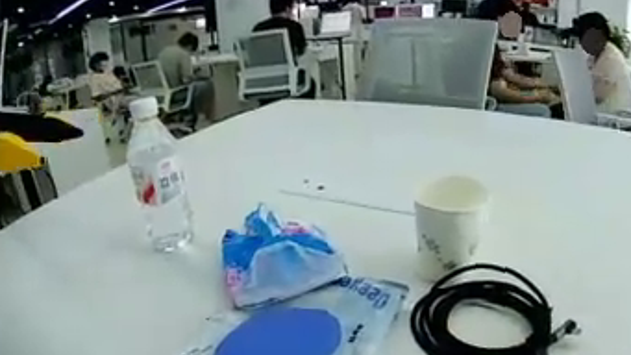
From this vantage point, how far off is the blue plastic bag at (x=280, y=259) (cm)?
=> around 32.2 cm
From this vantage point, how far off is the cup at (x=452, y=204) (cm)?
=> around 35.6 cm
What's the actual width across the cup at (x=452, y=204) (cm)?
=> around 6.1 cm
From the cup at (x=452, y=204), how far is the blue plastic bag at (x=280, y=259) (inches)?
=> around 6.4 in
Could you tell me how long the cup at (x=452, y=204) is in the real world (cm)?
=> around 8.8 cm
